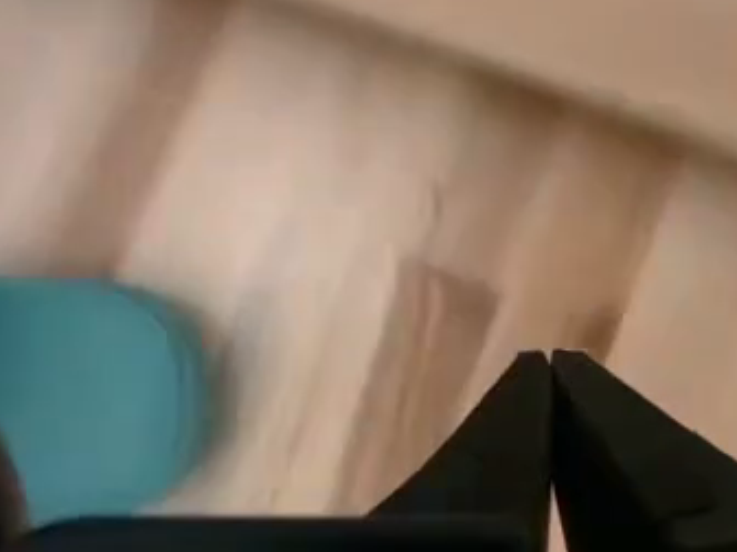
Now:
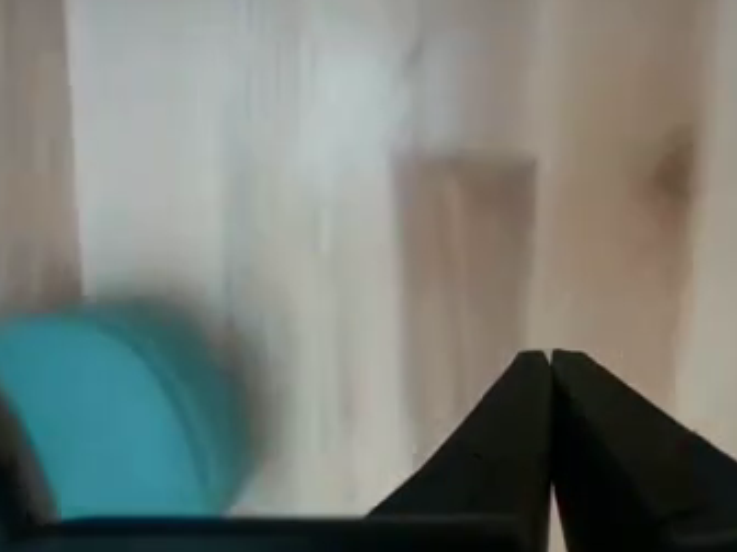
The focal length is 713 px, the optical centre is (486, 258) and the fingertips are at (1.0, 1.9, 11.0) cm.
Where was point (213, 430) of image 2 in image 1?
[194, 417]
